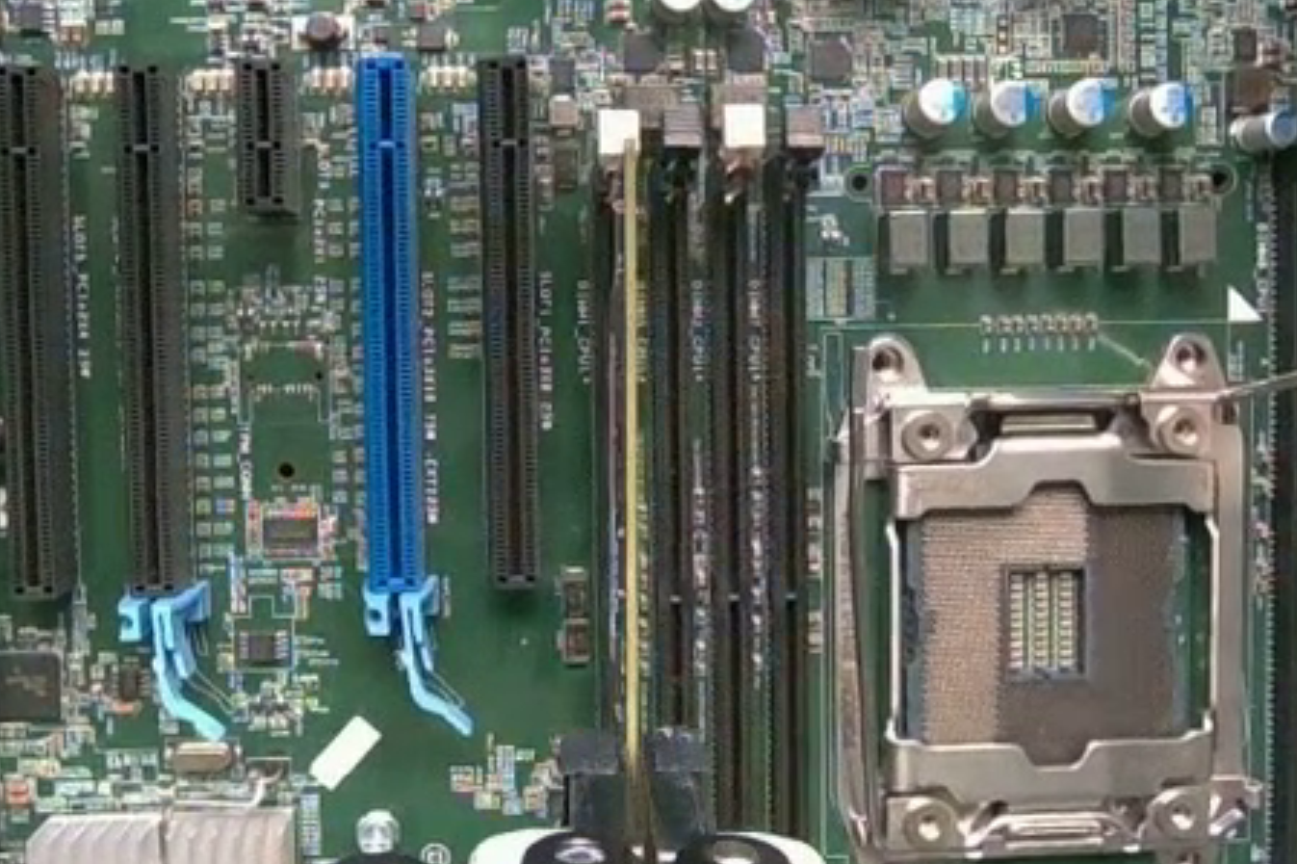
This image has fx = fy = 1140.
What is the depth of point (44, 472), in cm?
19.5
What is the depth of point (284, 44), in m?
0.201
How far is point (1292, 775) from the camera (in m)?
0.207
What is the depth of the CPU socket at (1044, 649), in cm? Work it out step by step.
True size ~ 8.4 cm
Opposite edges: (1042, 395), (1047, 855)
Size in pixels = sqrt((1047 - 1042)**2 + (855 - 395)**2) = 460 px
Distance = focal length * true size / size in pixels = 1140 * 8.4 / 460 = 20.8 cm
